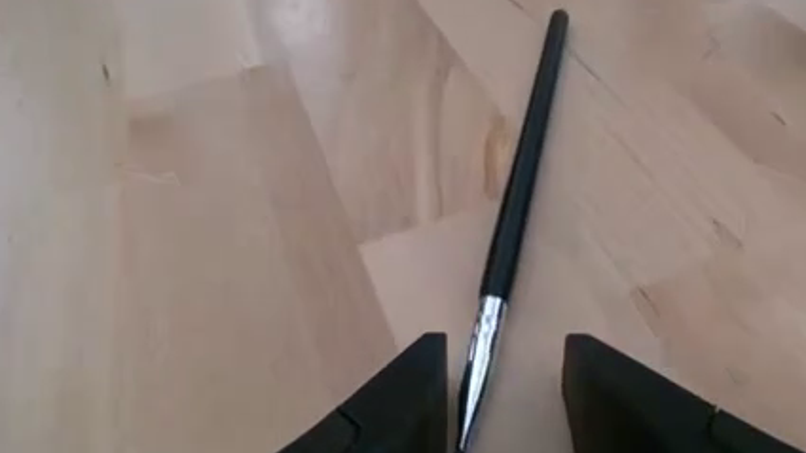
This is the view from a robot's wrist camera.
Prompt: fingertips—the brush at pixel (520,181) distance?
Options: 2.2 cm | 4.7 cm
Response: 4.7 cm

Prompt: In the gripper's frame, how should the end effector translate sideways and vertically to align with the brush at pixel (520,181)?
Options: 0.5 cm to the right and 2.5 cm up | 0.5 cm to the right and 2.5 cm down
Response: 0.5 cm to the right and 2.5 cm up

